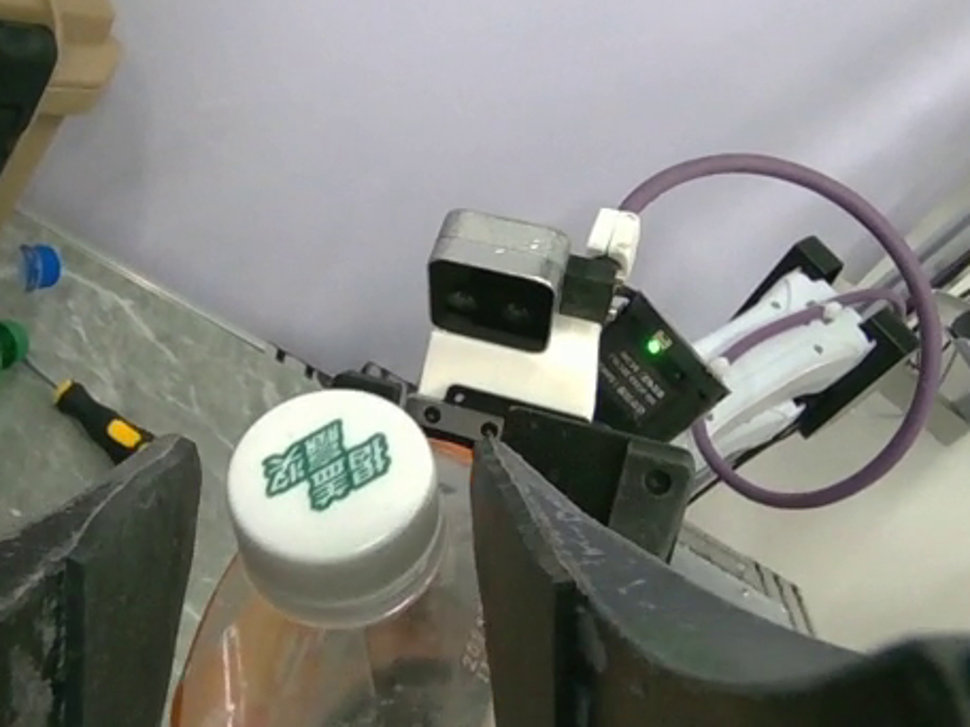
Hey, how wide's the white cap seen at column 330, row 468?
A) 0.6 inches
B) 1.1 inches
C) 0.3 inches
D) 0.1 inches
B

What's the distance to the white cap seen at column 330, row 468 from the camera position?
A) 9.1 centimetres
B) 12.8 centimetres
B

